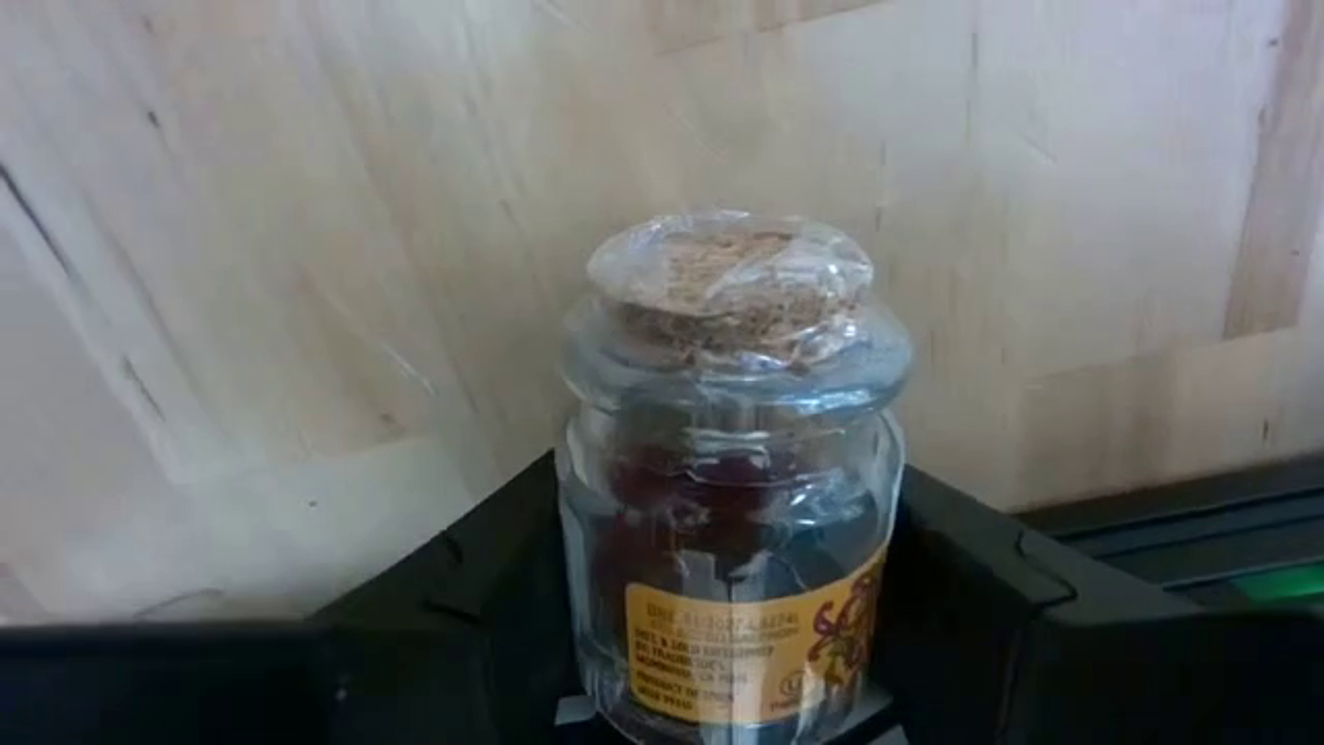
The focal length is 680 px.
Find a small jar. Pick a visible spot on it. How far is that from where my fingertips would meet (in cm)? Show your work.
Where the fingertips would meet: at (724, 481), depth ≈ 10.9 cm
Small jar: at (733, 452), depth ≈ 6.8 cm
Forward = object depth - fingertip depth = 6.8 - 10.9 = -4.1 cm
Right of the fingertips ≈ -0.3 cm
Down from the fingertips ≈ -1.0 cm
Total distance = √(forward² + right² + down²) = √((-4.1)² + (-0.3)² + (-1.0)²) = 4.2 cm
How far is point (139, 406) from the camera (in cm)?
9.6
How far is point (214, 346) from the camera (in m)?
0.092
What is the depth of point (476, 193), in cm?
8.4
